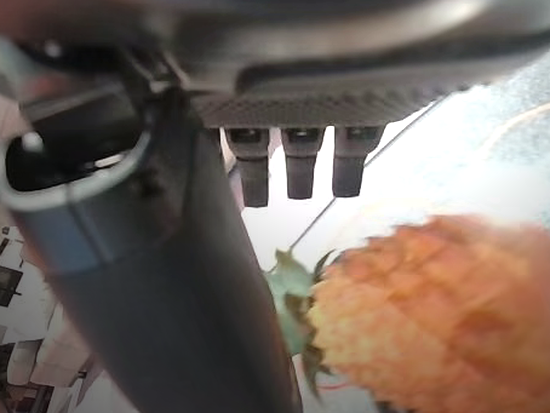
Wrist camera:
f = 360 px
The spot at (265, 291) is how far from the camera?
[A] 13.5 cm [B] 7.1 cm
[B]
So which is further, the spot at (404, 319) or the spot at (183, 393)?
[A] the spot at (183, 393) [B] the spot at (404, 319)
[B]
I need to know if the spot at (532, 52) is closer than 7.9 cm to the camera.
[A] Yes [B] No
[A]
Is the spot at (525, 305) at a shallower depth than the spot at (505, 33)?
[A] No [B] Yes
[A]
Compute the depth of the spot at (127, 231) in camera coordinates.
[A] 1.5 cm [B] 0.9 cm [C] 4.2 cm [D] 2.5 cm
[C]
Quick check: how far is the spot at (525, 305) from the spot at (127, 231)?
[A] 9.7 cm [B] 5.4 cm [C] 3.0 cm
[A]
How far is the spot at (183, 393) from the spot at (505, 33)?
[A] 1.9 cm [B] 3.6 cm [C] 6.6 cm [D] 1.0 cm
[C]
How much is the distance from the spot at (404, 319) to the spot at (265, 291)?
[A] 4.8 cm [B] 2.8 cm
[A]
